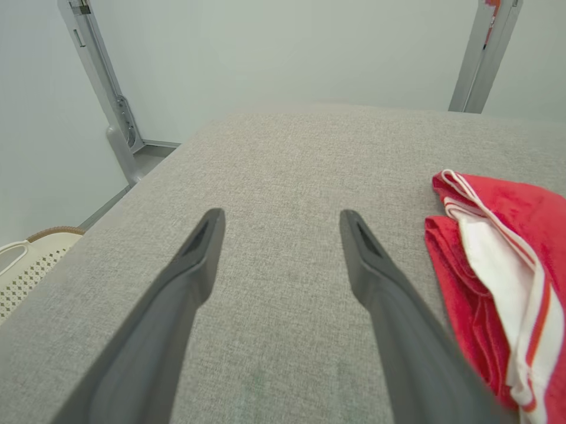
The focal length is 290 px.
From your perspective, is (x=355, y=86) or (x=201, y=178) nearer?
(x=201, y=178)

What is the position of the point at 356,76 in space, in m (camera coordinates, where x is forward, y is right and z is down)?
(0.689, 0.179, -0.331)

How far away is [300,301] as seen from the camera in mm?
189

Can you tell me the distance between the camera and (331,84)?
0.718 metres

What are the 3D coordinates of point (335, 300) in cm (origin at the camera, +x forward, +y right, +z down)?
(18.8, 3.4, 5.6)

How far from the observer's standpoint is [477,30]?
0.565 m

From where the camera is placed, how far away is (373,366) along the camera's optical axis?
0.527 ft

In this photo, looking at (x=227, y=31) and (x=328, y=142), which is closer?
(x=328, y=142)

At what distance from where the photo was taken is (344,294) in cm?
19.0

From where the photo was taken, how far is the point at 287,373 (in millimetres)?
162

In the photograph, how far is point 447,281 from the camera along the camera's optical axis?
18.2 centimetres

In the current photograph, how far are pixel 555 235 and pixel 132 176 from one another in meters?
0.853

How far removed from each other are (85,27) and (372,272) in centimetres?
105.6

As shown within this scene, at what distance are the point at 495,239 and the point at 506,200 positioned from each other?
5.7cm

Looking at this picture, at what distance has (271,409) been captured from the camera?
0.151 meters

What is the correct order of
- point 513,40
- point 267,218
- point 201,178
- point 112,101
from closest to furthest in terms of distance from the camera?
1. point 267,218
2. point 201,178
3. point 513,40
4. point 112,101

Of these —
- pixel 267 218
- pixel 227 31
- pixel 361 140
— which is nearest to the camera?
pixel 267 218

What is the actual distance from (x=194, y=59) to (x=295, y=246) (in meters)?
0.760

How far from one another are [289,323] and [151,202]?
0.188 metres

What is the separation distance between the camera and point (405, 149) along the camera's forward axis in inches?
12.17

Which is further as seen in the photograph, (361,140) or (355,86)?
(355,86)

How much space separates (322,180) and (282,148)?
0.081 m

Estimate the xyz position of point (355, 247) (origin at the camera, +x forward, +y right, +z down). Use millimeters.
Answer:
(88, 22, 11)
